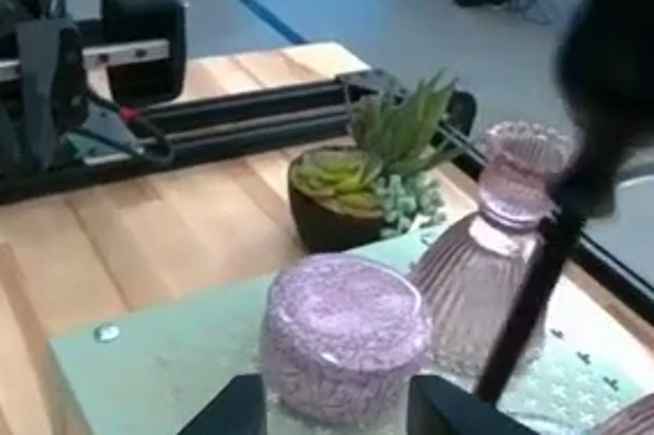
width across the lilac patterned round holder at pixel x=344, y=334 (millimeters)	58
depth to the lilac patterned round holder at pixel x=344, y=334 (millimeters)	265
